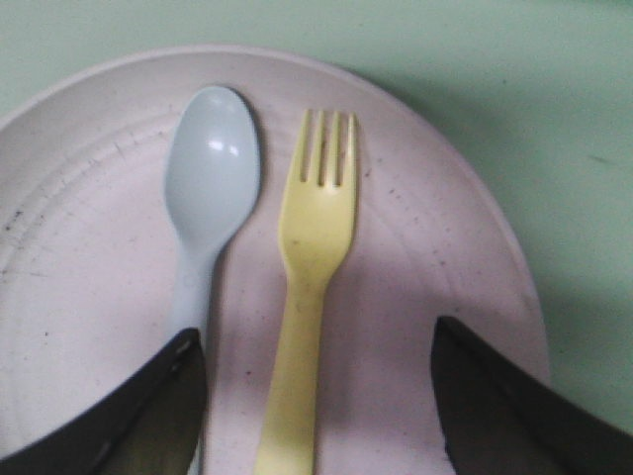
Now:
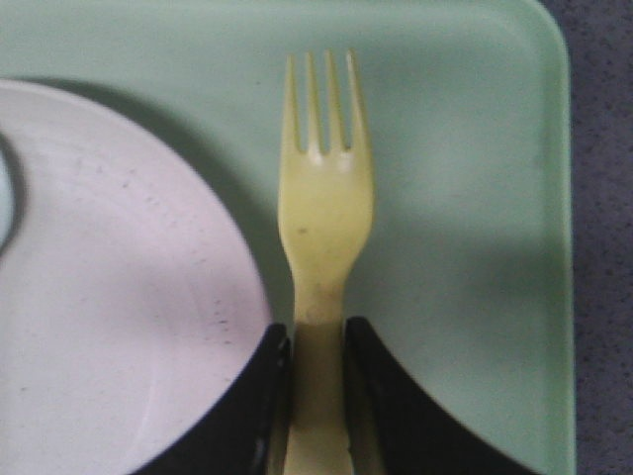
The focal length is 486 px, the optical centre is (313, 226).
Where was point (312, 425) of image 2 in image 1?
moved
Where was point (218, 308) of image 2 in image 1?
hidden
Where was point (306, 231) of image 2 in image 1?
moved
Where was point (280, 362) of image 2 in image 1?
on the gripper
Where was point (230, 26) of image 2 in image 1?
[484, 19]
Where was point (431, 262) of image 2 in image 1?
out of view
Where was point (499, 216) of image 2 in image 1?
out of view
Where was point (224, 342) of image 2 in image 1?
hidden
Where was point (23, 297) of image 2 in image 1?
[250, 275]
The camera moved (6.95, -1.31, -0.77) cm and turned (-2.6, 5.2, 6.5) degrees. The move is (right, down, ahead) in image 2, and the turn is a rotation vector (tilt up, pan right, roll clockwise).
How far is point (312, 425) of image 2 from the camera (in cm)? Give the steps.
In image 1: it moved, so can't triangulate
Depth by eye ≈ 10.2 cm
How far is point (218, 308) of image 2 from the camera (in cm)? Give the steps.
In image 1: hidden, so can't triangulate
Depth by eye ≈ 18.1 cm
